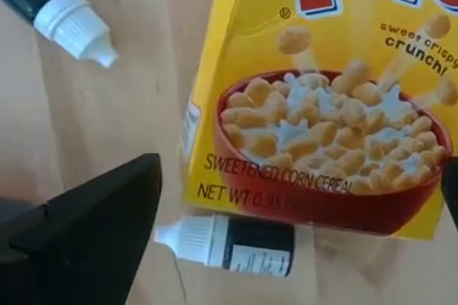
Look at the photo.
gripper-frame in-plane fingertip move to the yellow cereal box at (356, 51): right by 1.3 cm, up by 3.3 cm
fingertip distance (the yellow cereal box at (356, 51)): 3.6 cm
